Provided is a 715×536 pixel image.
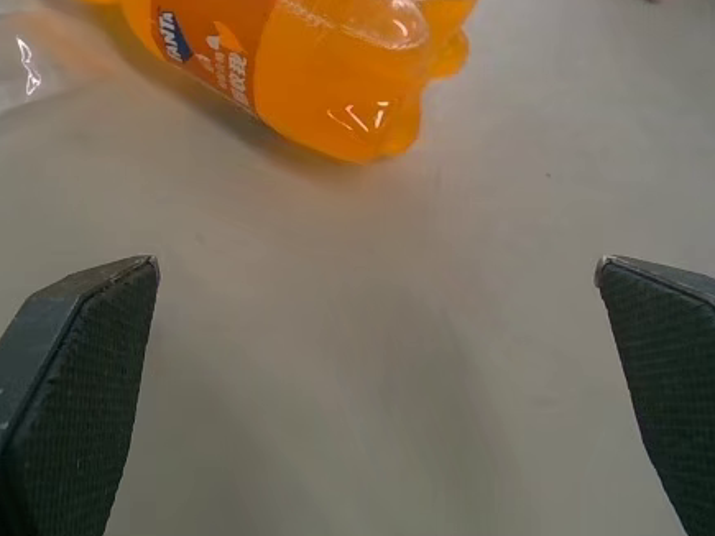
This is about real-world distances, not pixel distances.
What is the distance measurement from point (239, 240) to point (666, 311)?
9.3cm

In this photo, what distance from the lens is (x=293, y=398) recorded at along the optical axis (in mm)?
130

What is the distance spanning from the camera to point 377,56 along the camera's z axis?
14.2 cm

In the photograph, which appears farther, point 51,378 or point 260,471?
point 260,471

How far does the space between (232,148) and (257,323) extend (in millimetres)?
51

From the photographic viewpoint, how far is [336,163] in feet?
0.562

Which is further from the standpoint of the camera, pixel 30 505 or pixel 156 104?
pixel 156 104

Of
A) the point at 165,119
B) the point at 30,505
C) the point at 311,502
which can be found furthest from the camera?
the point at 165,119

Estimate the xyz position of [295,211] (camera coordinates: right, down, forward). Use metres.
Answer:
(-0.015, -0.014, 0.157)

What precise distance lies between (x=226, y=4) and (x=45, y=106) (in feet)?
0.183

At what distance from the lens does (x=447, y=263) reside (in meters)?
0.156

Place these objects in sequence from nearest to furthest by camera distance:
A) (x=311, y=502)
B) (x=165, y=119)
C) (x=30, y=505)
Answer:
1. (x=30, y=505)
2. (x=311, y=502)
3. (x=165, y=119)

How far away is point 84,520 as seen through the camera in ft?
0.230

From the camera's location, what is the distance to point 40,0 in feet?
0.581

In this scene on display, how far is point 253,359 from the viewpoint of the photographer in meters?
0.132

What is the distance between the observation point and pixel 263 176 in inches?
6.35

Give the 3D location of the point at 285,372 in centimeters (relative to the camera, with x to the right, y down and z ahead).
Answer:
(-1.5, 2.1, 13.2)

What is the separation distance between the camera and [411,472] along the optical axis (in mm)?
127

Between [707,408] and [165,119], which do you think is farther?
[165,119]

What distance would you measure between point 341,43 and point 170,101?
5.6 centimetres

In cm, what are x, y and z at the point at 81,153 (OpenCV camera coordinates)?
(-6.8, -2.8, 15.4)

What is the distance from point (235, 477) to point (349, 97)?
8.6cm

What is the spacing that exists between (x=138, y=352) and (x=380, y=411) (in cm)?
5.7
